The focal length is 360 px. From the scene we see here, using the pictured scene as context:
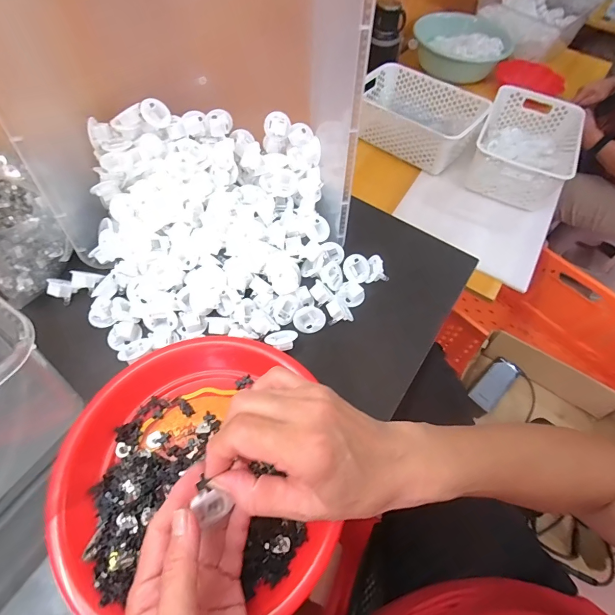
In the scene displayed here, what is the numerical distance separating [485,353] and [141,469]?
0.756 meters

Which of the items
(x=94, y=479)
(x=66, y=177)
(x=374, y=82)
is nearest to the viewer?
(x=94, y=479)

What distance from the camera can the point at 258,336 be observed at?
382 mm

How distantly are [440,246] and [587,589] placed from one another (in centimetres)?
54.5

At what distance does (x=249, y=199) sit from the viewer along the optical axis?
0.457 m

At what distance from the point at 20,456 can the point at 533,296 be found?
138.6cm

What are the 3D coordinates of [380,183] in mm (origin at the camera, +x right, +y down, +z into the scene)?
(171, -291, 856)

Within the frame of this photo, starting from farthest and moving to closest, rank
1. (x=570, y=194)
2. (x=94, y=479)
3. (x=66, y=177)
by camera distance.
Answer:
(x=570, y=194)
(x=66, y=177)
(x=94, y=479)

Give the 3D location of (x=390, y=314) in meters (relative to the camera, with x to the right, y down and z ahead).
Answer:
(0.099, 0.009, 0.433)

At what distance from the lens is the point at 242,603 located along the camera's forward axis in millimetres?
235

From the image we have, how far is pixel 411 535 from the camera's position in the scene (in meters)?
0.485

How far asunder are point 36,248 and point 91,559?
29.5cm

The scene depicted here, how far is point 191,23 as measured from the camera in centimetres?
39.1

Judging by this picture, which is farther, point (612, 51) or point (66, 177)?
point (612, 51)

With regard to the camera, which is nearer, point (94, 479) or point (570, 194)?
point (94, 479)

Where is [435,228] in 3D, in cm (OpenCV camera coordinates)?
(30.0, -18.5, 85.4)

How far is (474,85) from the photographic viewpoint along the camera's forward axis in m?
1.114

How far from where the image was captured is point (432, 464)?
0.235 meters

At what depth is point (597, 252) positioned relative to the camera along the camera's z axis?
4.994 feet

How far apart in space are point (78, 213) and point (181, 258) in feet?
0.404

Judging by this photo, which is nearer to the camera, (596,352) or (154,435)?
(154,435)

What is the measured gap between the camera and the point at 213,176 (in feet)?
1.490

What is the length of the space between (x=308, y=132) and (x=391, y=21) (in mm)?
722
